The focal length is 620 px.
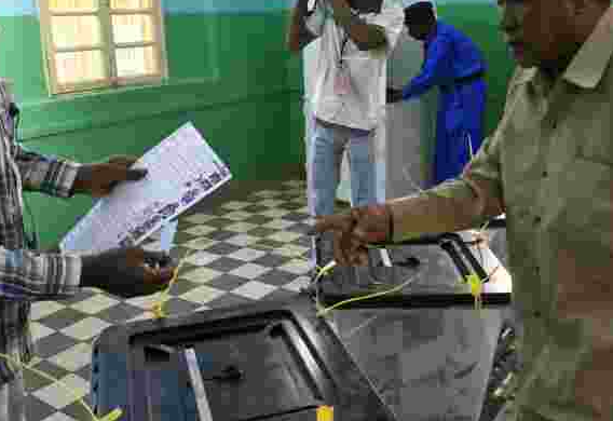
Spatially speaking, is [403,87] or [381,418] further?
[403,87]

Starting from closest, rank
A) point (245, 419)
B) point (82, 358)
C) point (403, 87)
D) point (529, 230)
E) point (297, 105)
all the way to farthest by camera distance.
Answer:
point (245, 419), point (529, 230), point (82, 358), point (403, 87), point (297, 105)

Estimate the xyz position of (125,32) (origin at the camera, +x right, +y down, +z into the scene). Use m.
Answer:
(-1.20, -1.18, 3.98)

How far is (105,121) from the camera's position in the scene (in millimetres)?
3716

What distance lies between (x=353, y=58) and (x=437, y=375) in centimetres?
164

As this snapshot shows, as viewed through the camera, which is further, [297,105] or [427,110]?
[297,105]

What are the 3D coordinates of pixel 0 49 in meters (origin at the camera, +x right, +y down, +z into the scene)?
(-1.64, -0.87, 3.20)

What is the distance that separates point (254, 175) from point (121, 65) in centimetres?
145

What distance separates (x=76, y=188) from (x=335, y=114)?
184cm

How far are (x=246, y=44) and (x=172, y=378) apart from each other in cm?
396

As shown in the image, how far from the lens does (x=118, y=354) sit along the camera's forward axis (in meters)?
1.11

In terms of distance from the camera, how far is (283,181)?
522 cm

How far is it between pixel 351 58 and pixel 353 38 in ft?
0.49

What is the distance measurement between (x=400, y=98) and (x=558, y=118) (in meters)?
2.68

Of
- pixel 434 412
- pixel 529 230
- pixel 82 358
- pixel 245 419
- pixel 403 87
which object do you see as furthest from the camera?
pixel 403 87

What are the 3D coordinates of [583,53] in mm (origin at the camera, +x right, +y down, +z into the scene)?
(455, -260, 1022)

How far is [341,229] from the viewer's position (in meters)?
1.34

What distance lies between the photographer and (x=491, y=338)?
1722 mm

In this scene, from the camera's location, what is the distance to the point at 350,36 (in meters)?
2.77

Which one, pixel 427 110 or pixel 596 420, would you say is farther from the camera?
pixel 427 110

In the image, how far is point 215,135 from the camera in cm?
456

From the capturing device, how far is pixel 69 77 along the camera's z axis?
372cm

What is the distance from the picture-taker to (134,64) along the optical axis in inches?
162
